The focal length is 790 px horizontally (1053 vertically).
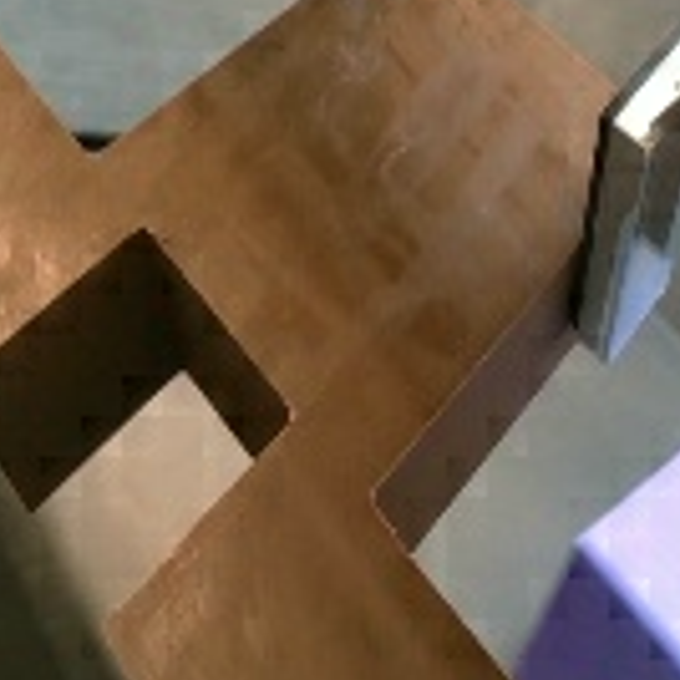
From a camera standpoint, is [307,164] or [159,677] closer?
[159,677]

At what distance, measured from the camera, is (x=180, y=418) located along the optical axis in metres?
0.263

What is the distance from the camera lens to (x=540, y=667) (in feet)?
0.715

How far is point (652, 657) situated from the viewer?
0.634 feet

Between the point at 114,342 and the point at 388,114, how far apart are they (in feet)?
0.169

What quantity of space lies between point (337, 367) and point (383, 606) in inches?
1.06

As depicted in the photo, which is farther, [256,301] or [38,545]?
[38,545]

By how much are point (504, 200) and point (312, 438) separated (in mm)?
43

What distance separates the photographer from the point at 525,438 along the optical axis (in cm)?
33.2

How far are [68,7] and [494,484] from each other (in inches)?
9.07

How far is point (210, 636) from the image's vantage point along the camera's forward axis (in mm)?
94

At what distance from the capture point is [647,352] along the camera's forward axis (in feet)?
1.442

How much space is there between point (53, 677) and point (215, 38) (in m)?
0.264

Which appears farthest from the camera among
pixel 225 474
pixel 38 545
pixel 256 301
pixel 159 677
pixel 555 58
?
pixel 225 474

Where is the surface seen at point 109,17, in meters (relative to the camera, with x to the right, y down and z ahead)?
(-0.099, -0.105, 0.357)

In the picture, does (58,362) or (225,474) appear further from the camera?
(225,474)

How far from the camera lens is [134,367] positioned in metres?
0.131

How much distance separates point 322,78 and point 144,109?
0.809 feet

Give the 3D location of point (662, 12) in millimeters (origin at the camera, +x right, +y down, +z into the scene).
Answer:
(208, -159, 488)

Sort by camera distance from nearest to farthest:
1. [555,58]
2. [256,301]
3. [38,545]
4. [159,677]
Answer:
[159,677]
[256,301]
[555,58]
[38,545]

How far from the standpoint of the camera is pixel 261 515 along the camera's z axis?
10.1 cm

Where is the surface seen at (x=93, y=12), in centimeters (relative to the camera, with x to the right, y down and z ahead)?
(-10.5, -10.6, 35.2)

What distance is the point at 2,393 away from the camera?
117 mm
